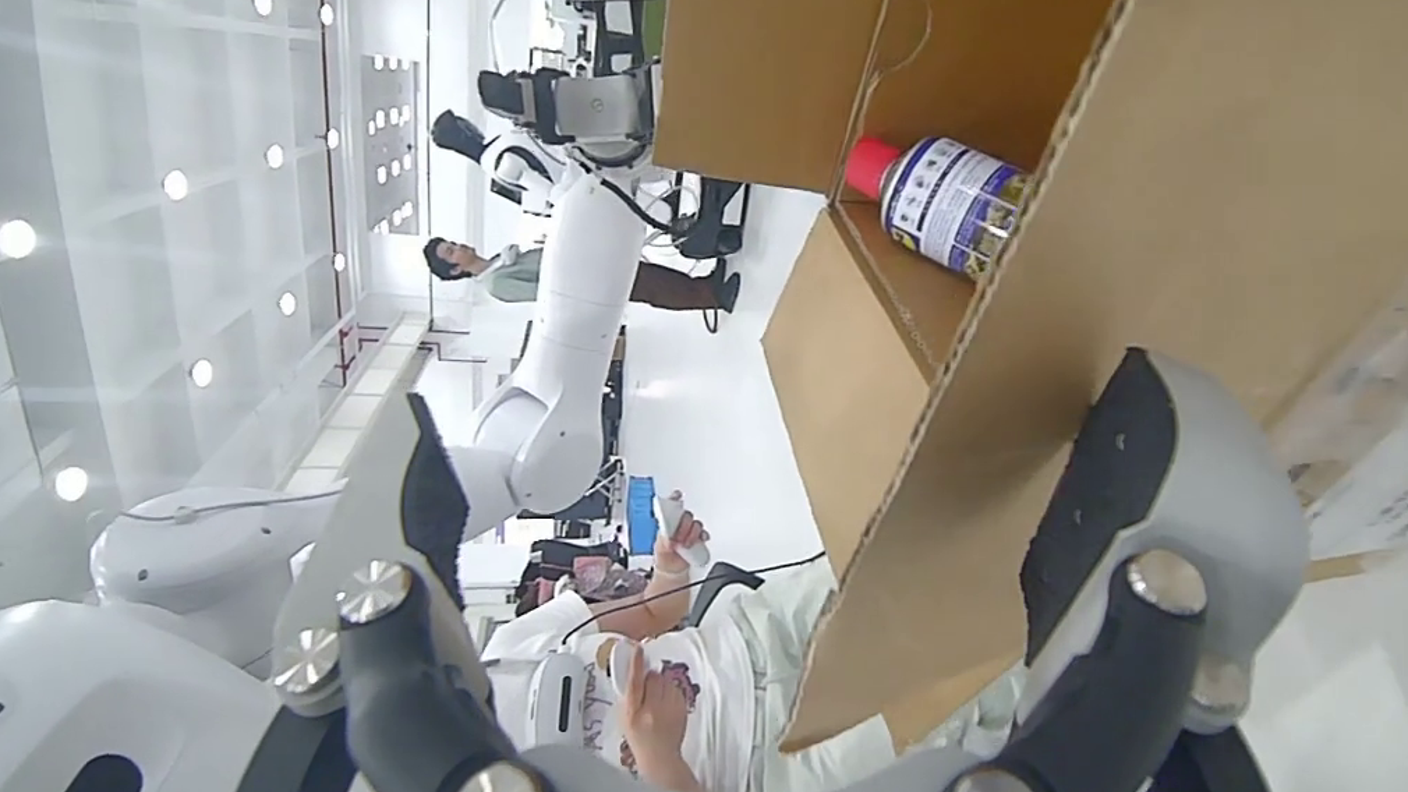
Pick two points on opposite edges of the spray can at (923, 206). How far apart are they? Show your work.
Physical span ≈ 6.3 cm
Edge pixels: (906, 247), (953, 141)
Apparent span = √((953 - 906)² + (247 - 141)²) = 116 px
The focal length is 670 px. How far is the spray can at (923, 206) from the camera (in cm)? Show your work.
Distance from the camera = focal length · physical span / apparent span = 670 · 6.3 / 116 = 36.4 cm
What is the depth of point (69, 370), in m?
4.277
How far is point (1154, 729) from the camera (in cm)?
6.3
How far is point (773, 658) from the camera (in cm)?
97.7
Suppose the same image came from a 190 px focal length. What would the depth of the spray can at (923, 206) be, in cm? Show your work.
Distance from the camera = focal length · physical span / apparent span = 190 · 6.3 / 116 = 10.3 cm
